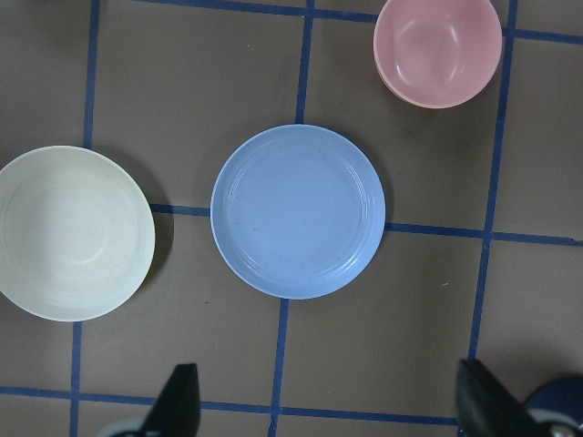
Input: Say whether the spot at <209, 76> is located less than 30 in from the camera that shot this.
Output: Yes
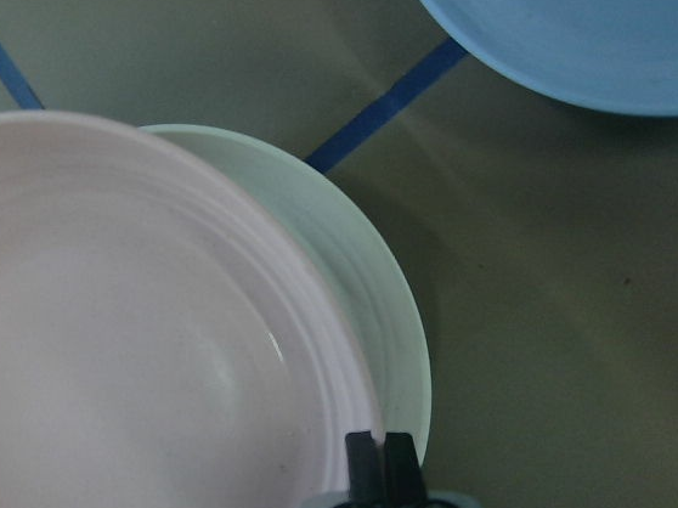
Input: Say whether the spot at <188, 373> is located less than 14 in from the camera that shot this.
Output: Yes
